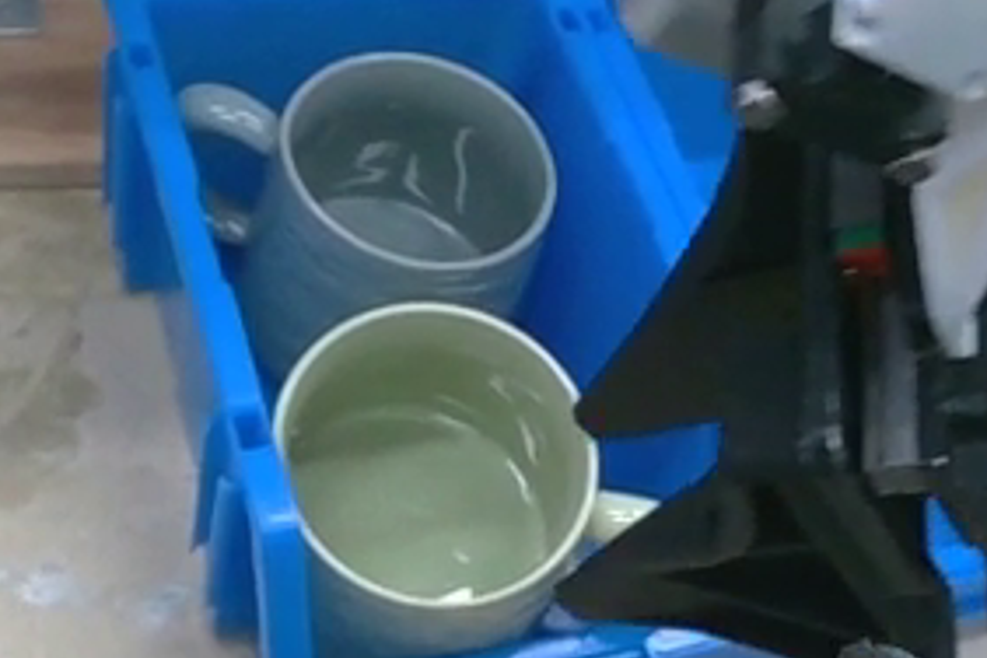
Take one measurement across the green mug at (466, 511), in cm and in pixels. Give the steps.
Real size ≈ 9.9 cm
Edges: (418, 302), (497, 643)
Size in the image = √((497 - 418)² + (643 - 302)²) = 350 px
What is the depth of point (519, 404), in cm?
44.4
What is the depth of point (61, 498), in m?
0.49
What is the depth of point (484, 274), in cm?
46.5
